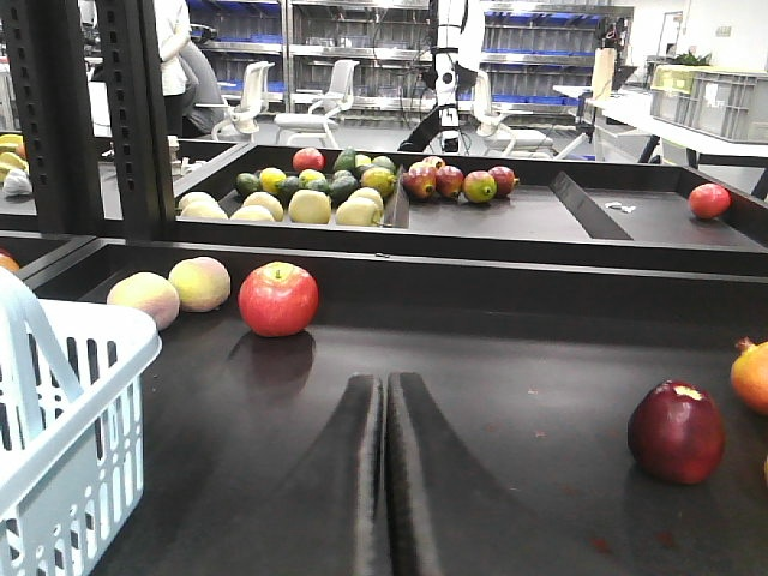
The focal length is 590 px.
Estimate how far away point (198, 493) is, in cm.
49.8
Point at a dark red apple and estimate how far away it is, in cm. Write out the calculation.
Pixel: (676, 432)
Opposite edges: (658, 476), (698, 388)
Size in the image = √((698 - 658)² + (476 - 388)²) = 97 px
Actual size ≈ 8.3 cm
Distance from the camera = focal length × actual size / size in the image = 590 × 8.3 / 97 = 50.5 cm
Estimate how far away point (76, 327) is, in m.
0.464
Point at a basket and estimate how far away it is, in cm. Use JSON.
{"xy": [87, 425], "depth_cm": 35.2}
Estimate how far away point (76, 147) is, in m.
0.886
